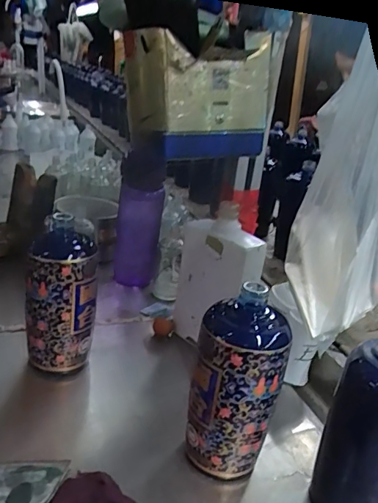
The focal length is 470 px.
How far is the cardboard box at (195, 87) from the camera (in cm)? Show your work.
Edge pixels: (126, 92), (268, 92)
Real size ≈ 17.6 cm
Size in pixels = 268 − 126 = 142 px
Depth = focal length × real size ÷ size in pixels = 470 × 17.6 ÷ 142 = 58.3 cm
